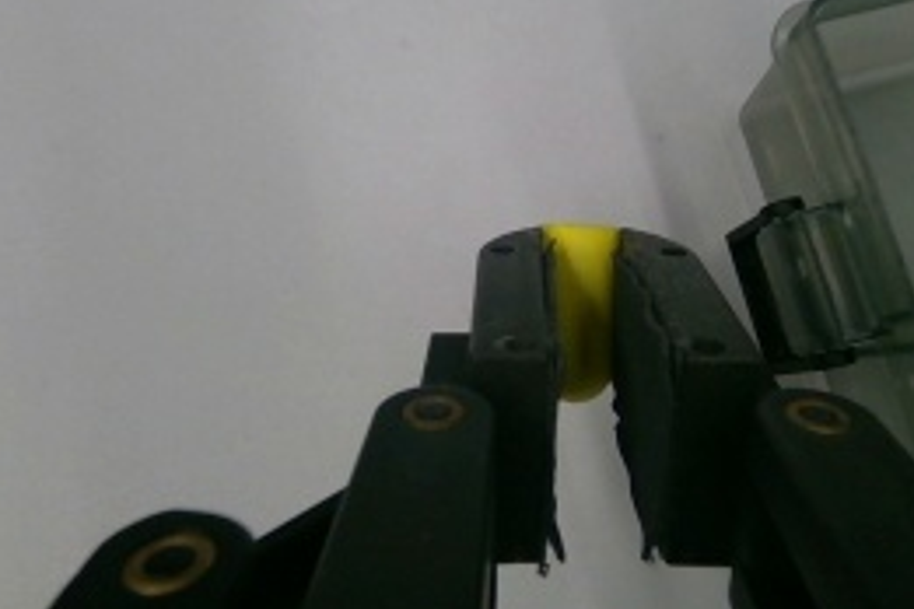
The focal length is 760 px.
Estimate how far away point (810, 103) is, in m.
0.111
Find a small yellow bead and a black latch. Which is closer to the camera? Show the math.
Small yellow bead: at (576, 292), depth ≈ 9.0 cm
Black latch: at (789, 274), depth ≈ 11.7 cm
Comparison: 9.0 < 11.7
Answer: small yellow bead
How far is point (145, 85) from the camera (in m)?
0.157
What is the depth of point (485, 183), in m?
0.150
